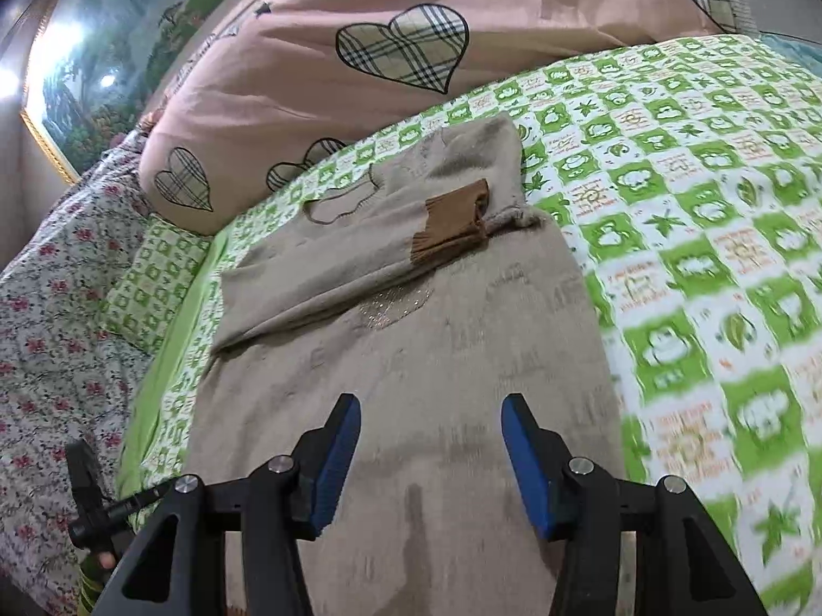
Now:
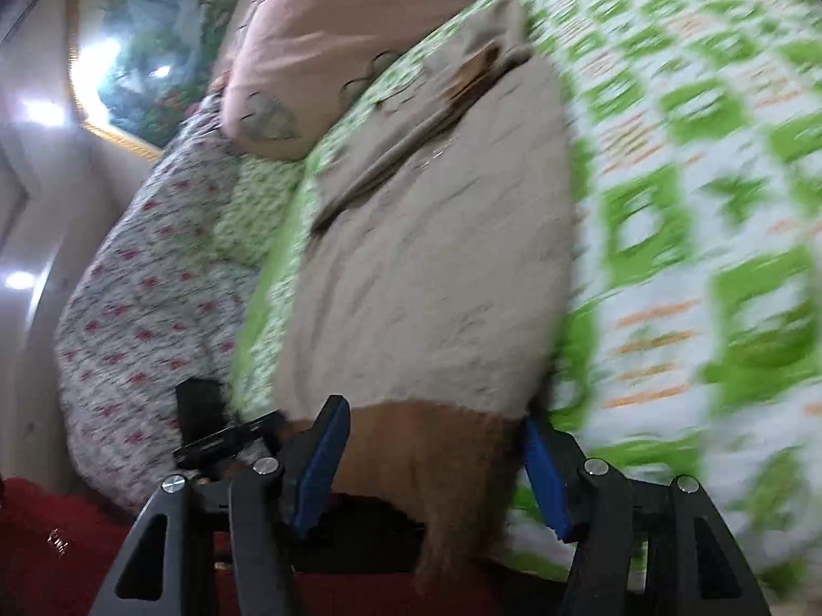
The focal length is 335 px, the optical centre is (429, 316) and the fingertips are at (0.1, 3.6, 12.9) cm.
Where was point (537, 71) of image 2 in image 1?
[538, 247]
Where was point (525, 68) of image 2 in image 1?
[520, 239]
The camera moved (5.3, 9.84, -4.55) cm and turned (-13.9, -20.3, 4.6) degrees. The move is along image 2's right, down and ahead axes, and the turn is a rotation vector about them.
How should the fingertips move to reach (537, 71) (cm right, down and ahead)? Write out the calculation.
Match in image 1: (538, 247)
Lens distortion: too large to triangulate
Depth by eye ≈ 19.8 cm
Right of the camera ≈ 8.4 cm
Down from the camera ≈ -19.0 cm
From the fingertips = (right, down, depth) - fingertips = (8.4, -19.0, 19.8) - (0.1, 3.6, 12.9) = (8.3, -22.6, 6.9) cm
Would closing now pinch that exact spot? no
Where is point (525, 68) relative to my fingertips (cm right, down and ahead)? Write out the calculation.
Match in image 1: (520, 239)
Lens distortion: too large to triangulate
Depth by eye ≈ 21.4 cm
Right of the camera ≈ 8.0 cm
Down from the camera ≈ -20.6 cm
From the fingertips = (right, down, depth) - fingertips = (8.0, -20.6, 21.4) - (0.1, 3.6, 12.9) = (7.9, -24.2, 8.5) cm
Would closing now pinch that exact spot? no
